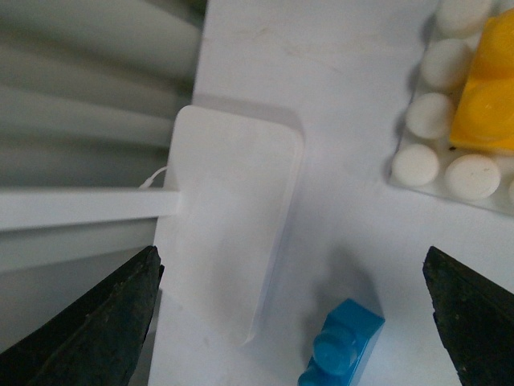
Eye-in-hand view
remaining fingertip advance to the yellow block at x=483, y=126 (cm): 6.5
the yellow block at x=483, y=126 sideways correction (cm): 9.5 to the right
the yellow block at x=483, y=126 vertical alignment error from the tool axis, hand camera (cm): 2.2 up
